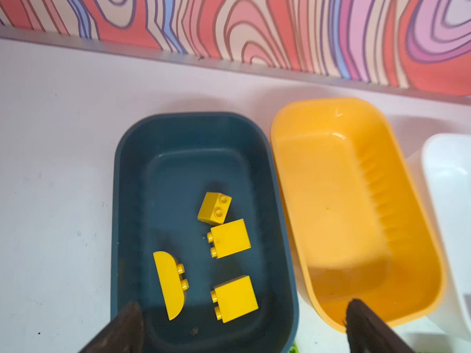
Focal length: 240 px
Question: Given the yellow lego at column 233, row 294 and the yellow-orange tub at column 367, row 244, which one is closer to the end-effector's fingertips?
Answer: yellow lego

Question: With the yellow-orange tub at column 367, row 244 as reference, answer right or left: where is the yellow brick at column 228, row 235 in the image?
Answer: left

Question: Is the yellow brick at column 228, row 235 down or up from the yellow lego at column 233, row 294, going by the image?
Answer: up

